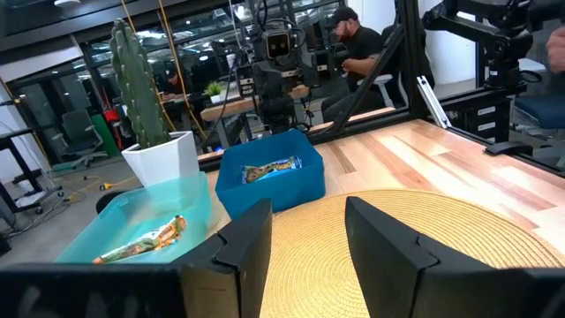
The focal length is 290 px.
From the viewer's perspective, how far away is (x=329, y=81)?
573 millimetres

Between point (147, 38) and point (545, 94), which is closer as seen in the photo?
point (545, 94)

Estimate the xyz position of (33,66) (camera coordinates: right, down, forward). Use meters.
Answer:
(-3.272, -1.244, 3.688)

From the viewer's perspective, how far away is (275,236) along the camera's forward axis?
1.362ft

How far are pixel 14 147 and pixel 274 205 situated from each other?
432.4 cm

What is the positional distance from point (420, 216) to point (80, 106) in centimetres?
471.3

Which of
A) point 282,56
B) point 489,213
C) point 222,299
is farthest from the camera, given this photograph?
point 282,56

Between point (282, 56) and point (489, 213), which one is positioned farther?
point (282, 56)

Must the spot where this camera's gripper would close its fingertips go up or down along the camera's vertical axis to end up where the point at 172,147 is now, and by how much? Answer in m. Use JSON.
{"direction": "up", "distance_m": 0.047}

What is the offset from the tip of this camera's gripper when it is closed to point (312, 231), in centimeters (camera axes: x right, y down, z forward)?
(2.8, 8.0, 29.6)

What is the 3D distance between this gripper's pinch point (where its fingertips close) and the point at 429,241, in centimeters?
4.7

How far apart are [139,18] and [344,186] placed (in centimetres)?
423.7

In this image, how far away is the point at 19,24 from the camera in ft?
11.504

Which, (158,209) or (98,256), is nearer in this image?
(98,256)

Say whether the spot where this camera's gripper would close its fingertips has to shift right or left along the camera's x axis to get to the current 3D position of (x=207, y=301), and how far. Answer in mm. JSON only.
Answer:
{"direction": "left", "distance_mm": 22}

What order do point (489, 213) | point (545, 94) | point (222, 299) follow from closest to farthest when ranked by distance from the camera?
1. point (222, 299)
2. point (489, 213)
3. point (545, 94)

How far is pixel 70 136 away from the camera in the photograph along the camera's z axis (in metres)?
3.984

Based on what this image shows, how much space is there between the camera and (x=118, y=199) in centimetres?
56.5

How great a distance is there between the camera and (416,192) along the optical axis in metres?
0.431

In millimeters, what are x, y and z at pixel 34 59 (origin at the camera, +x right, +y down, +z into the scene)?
(-3241, -1328, 3667)

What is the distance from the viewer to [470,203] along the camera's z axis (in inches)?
14.75

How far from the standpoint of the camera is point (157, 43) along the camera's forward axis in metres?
3.790

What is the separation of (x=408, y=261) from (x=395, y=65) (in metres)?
0.776

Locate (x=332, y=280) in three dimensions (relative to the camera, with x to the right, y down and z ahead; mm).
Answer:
(52, 130, 312)

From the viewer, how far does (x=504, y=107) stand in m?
0.692

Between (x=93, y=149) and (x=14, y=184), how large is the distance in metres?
0.953

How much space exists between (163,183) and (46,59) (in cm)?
445.4
